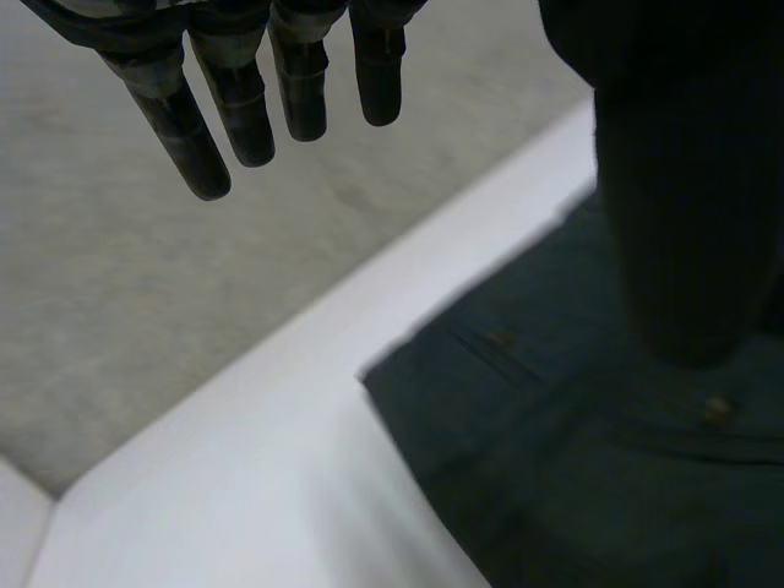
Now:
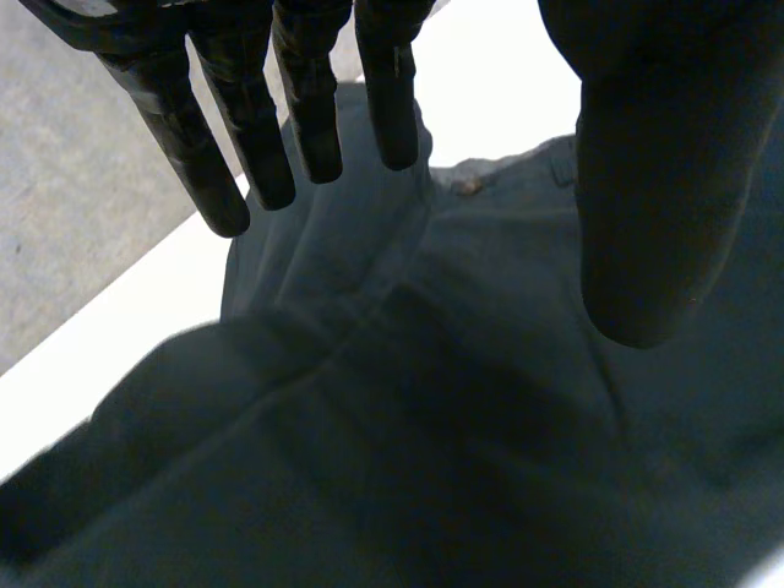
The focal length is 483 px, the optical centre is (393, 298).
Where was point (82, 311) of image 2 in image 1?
[262, 344]
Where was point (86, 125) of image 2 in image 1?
[289, 193]
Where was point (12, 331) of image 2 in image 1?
[209, 354]
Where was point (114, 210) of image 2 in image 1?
[298, 261]
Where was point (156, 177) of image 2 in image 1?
[334, 236]
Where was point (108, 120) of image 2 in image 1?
[305, 189]
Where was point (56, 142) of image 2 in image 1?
[267, 205]
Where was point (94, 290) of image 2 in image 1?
[273, 328]
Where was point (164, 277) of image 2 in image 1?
[338, 321]
